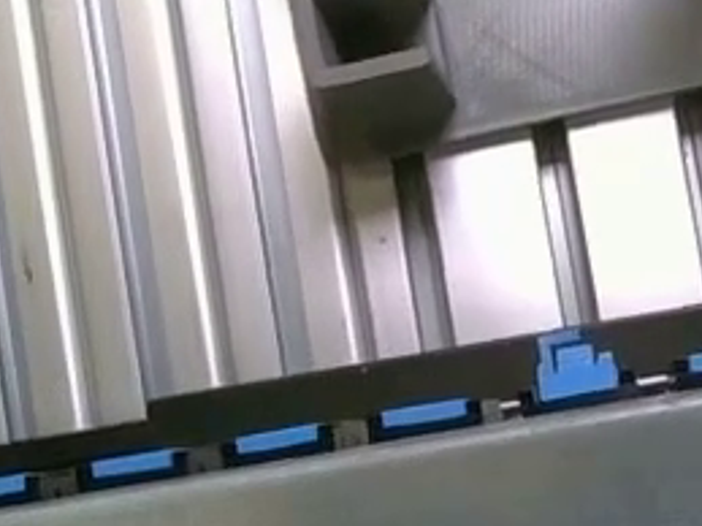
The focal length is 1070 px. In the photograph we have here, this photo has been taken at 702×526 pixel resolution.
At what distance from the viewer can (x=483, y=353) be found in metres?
0.273

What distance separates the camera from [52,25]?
1.068 feet

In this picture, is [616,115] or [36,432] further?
[36,432]

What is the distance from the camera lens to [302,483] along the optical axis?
119mm

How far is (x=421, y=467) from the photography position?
116mm

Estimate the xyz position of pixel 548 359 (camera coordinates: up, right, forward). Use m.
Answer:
(-0.014, 0.029, 0.153)

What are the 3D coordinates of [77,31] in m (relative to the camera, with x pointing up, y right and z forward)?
(0.065, -0.075, 0.323)

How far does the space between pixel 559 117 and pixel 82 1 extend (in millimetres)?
140

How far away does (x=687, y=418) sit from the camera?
110 millimetres

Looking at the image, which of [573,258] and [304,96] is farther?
[304,96]

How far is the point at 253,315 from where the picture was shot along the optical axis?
0.302 metres

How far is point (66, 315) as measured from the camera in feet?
1.033

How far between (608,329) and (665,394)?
147 mm

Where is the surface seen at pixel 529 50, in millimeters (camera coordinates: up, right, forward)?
(57, 48, 287)

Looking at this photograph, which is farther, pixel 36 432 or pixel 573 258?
pixel 36 432

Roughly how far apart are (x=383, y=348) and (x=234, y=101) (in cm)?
8.1

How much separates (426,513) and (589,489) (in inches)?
0.70

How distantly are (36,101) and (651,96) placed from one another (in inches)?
6.80

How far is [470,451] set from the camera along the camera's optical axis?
11.5 cm

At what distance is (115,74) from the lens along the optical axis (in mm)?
319

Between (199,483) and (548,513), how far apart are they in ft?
0.128
